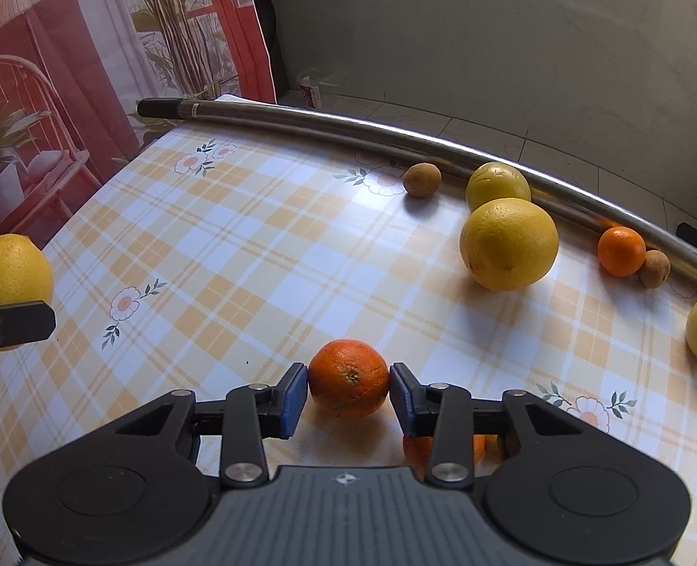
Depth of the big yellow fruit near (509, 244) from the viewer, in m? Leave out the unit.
0.172

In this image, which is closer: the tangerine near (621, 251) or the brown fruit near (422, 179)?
tangerine

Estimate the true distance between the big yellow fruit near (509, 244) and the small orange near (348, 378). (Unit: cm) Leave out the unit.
11.0

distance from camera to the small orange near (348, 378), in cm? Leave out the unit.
13.5

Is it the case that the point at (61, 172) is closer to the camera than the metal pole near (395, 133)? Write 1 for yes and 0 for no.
0

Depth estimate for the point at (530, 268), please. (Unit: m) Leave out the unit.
0.173

